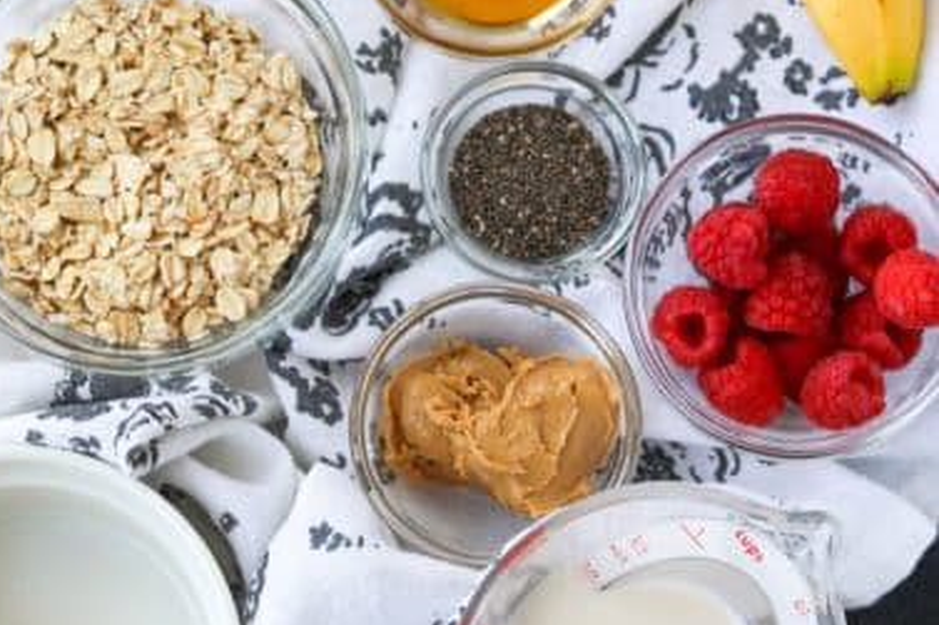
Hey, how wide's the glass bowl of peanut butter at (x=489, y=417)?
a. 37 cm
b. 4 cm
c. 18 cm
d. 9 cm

d. 9 cm

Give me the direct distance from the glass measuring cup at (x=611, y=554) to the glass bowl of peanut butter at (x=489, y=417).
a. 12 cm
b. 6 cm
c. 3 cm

b. 6 cm

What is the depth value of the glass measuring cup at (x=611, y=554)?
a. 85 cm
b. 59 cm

a. 85 cm

